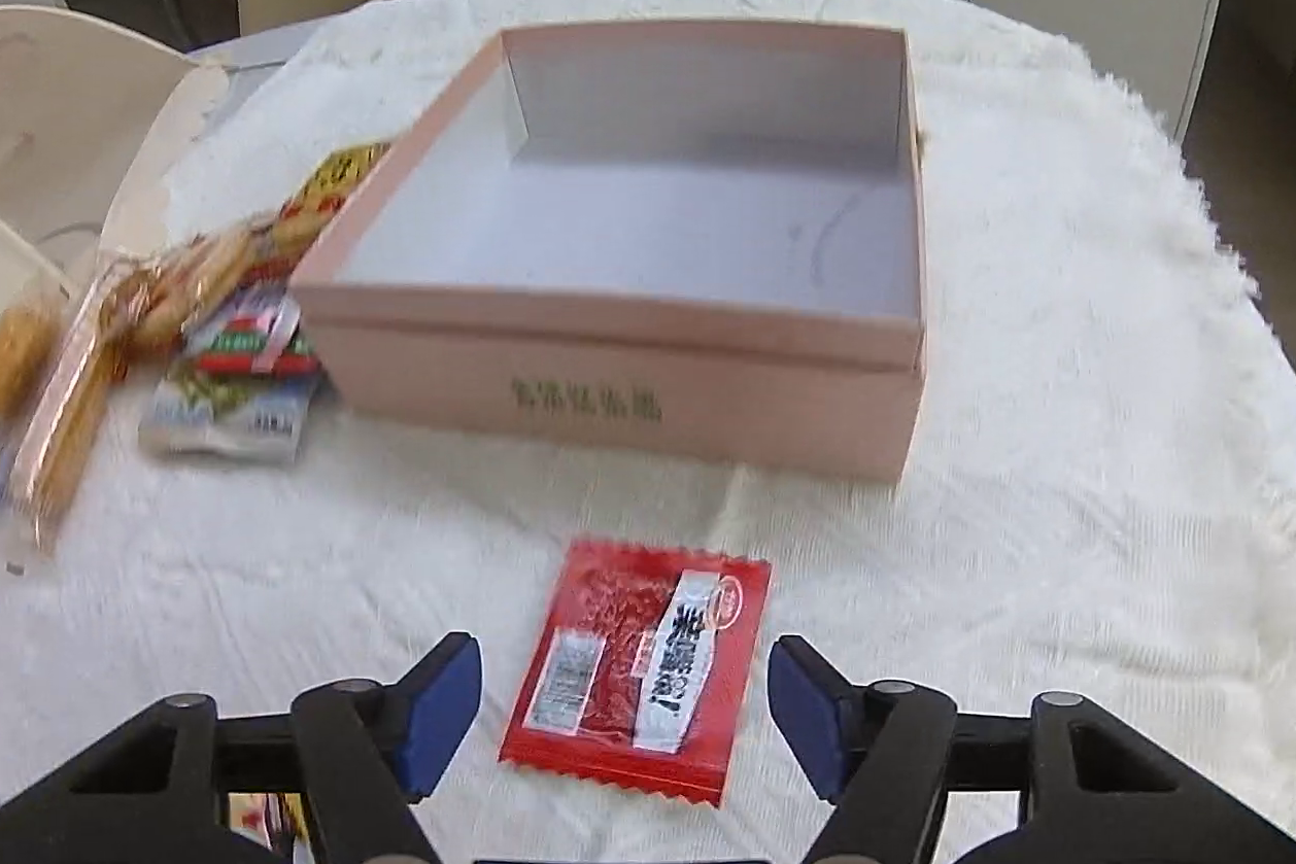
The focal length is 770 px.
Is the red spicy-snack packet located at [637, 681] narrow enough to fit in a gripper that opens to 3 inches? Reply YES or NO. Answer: YES
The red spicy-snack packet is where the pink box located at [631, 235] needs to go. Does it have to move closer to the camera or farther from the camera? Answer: closer
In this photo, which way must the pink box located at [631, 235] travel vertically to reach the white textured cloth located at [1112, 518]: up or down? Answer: down
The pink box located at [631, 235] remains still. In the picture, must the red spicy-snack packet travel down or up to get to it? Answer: up
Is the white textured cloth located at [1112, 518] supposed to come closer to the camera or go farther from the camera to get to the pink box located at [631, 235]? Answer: farther
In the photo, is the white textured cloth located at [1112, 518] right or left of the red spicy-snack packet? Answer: right
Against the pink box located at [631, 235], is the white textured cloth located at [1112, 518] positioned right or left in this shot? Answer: right
